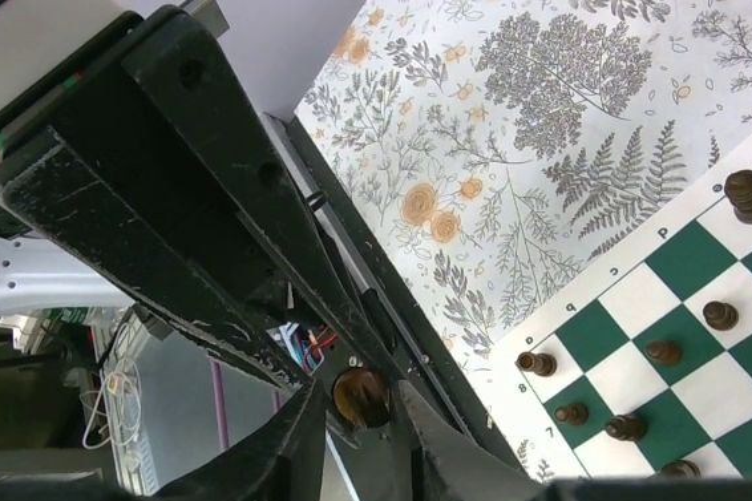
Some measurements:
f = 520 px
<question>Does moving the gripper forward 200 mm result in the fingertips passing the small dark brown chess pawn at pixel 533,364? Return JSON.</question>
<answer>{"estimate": true}</answer>
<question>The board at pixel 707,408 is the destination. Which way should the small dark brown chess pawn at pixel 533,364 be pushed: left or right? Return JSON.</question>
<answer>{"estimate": "right"}</answer>
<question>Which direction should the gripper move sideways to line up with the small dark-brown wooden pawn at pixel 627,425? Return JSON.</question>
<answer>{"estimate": "right"}</answer>
